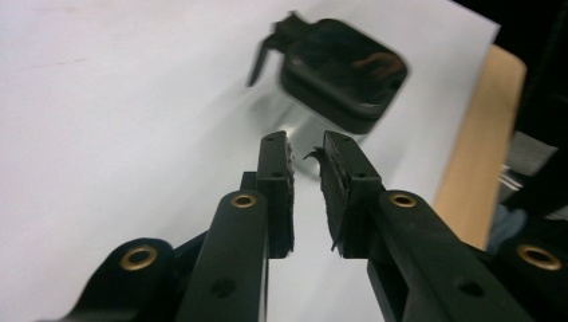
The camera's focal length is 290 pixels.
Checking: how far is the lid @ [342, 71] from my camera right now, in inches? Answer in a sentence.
Along the camera's viewing axis, the lid @ [342, 71] is 7.2 in out.
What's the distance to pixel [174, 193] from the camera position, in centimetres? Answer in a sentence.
From the viewpoint of this photo, pixel [174, 193] is 20.9 cm away.
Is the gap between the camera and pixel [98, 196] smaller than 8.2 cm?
No.
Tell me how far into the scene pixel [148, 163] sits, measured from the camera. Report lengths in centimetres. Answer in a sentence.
Pixel [148, 163] lies at roughly 21.6 cm from the camera.
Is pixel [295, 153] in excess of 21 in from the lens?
No.
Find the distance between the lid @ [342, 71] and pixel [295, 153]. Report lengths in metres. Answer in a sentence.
Going straight from the lid @ [342, 71] to pixel [295, 153] covers 0.089 m.
